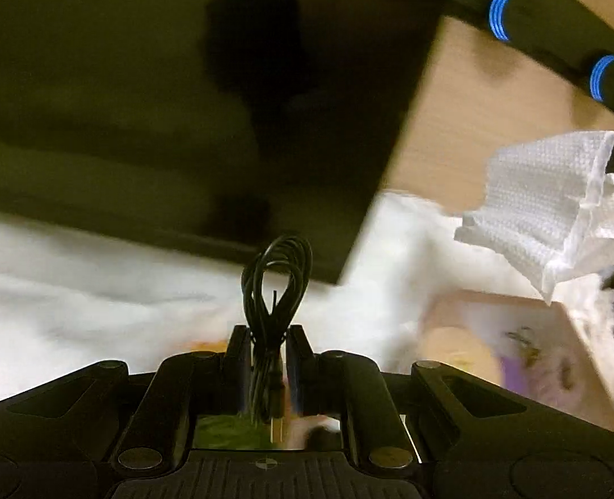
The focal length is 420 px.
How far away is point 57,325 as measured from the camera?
26.9cm

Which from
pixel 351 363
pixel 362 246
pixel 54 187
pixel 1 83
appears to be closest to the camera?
pixel 351 363

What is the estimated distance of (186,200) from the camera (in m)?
0.309

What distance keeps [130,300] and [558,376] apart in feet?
1.407

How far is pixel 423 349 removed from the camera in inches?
11.67

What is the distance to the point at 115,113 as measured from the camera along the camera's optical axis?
25.7 cm

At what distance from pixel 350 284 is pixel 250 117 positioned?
0.220 m

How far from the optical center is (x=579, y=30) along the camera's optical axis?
343 millimetres

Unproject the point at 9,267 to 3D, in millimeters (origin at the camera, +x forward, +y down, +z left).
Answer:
(277, 16, 233)

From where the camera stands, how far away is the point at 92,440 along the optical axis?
6.7 centimetres

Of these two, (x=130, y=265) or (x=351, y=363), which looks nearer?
(x=351, y=363)

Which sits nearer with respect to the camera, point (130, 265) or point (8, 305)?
point (8, 305)

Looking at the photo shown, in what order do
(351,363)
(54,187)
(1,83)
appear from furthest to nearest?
(54,187), (1,83), (351,363)

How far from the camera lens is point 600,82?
1.172 ft

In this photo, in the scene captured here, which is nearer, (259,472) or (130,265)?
(259,472)

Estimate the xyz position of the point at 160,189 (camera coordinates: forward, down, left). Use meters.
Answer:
(0.301, -0.044, 0.108)

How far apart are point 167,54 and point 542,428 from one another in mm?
265

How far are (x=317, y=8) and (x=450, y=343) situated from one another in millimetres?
251

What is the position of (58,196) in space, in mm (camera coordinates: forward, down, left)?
(295, -41, 196)

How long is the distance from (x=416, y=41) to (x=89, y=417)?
26.6 cm

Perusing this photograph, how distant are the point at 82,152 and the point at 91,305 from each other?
0.374ft

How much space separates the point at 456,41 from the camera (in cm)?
38.2

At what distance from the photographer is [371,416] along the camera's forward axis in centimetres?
7.7
